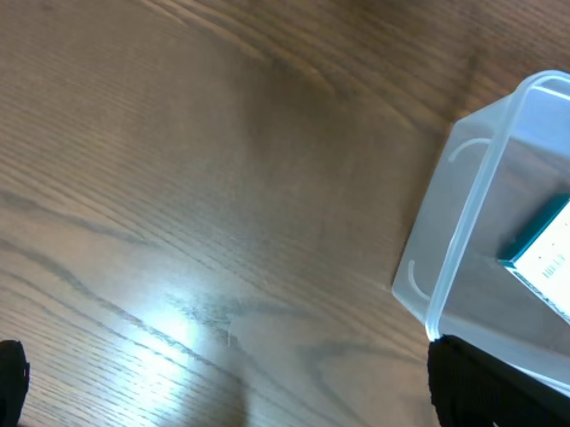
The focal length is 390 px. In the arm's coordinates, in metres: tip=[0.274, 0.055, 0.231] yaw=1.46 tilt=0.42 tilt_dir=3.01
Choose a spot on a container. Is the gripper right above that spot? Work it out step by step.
Container: at (533, 150)
Spot straight below the gripper: (237, 248)
Gap right in the picture ≈ 0.252 m
Gap up in the picture ≈ 0.085 m
Picture right, in the arm's axes = (cos(yaw), sin(yaw)) = (cos(1.46), sin(1.46)) = (0.111, 0.994)
Picture up, in the arm's axes = (-sin(yaw), cos(yaw)) = (-0.994, 0.111)
Move = gap right × picture right + gap up × picture up = 0.252 × (0.111, 0.994) + 0.085 × (-0.994, 0.111) = (-0.057, 0.260) m
Target = tip + move = (0.274, 0.055) + (-0.057, 0.260) = (0.217, 0.315) m
Length of the move = √((-0.057)² + 0.260²) = 0.266 m
Lined up (within 0.02 m)? 0.266 ≥ 0.02, so no
